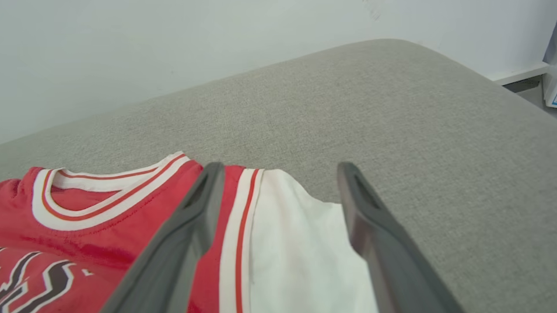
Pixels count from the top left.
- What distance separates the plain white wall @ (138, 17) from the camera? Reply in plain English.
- It's 20.3 inches away.
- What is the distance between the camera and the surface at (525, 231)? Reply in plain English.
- 6.9 inches, roughly.
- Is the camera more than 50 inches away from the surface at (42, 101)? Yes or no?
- no
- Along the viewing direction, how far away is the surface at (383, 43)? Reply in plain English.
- Roughly 17.6 inches from the viewpoint.
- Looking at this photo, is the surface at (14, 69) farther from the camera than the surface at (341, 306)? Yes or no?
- yes
